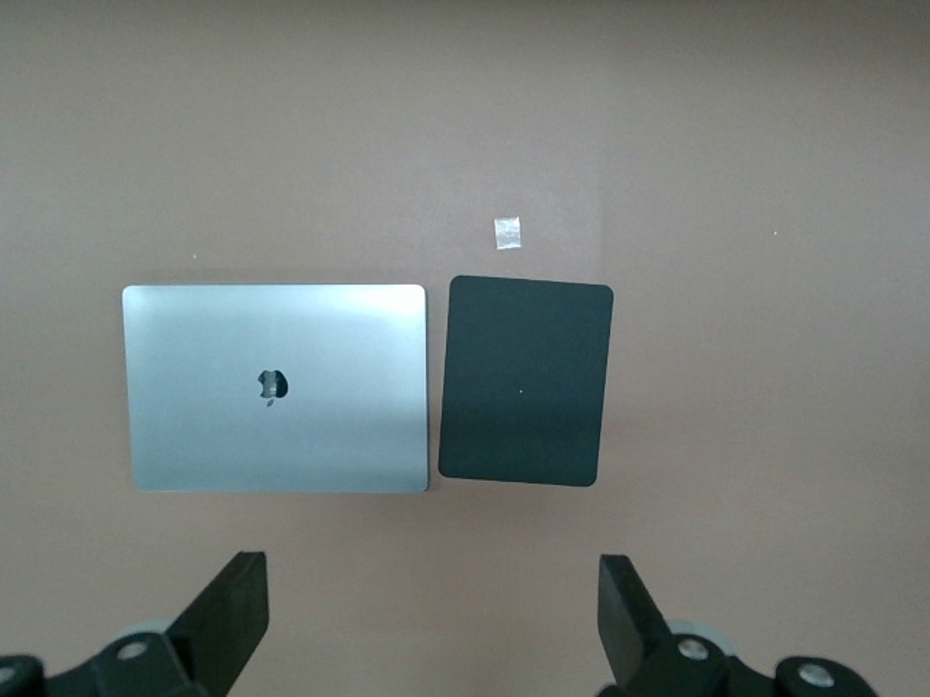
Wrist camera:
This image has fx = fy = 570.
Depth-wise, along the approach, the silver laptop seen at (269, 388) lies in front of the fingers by 398 millimeters.
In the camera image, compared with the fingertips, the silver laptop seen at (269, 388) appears higher.
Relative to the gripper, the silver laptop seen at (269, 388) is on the left.
